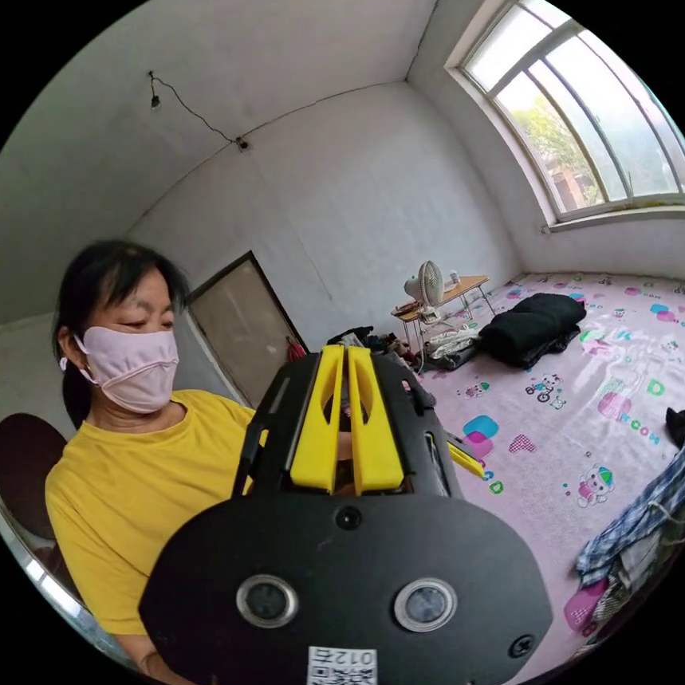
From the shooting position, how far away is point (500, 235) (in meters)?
1.737

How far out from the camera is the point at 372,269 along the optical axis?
184.5 centimetres

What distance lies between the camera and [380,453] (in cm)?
6.5

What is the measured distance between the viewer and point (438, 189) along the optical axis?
1634mm

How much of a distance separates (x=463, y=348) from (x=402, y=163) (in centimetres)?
166.1

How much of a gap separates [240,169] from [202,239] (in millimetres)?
743

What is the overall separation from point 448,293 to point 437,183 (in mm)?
1160

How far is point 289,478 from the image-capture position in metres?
0.060

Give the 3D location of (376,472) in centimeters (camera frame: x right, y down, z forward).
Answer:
(1.0, 3.9, 6.0)

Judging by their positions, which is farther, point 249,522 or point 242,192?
point 242,192

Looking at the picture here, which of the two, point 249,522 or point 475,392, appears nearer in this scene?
point 249,522

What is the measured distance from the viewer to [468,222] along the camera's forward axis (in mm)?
1713

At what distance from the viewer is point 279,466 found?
60 mm

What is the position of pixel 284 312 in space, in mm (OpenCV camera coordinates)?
(-523, -274, 1971)

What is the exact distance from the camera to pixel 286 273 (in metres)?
1.854

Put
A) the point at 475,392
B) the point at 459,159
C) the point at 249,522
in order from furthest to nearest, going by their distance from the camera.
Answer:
the point at 459,159 → the point at 475,392 → the point at 249,522

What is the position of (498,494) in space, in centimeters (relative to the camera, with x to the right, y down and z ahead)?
(43.0, 41.5, 44.0)

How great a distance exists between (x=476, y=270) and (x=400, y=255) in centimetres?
76.5

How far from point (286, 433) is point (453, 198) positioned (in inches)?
91.00

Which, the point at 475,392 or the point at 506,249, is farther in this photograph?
the point at 506,249

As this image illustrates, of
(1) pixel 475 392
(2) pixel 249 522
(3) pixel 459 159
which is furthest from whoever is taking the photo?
(3) pixel 459 159

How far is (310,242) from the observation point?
177.9cm

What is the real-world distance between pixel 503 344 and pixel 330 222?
1.561 meters
